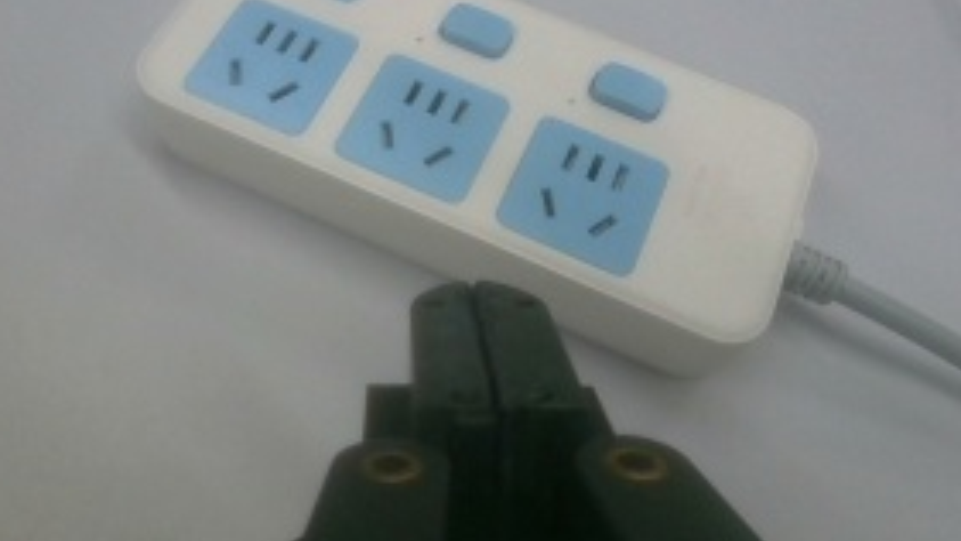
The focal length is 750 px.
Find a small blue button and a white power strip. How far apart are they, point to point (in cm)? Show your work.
Small blue button: pixel (473, 29), depth ≈ 19.4 cm
White power strip: pixel (504, 145), depth ≈ 18.4 cm
Offset in the image plane ≈ 3.3 cm
Depth offset = 19.4 − 18.4 = 1.0 cm
Distance = √(offset in the image plane² + depth offset²) = √(3.3² + 1.0²) = 3.4 cm
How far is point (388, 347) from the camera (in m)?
0.194
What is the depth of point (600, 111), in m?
0.189
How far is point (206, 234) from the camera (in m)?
0.203
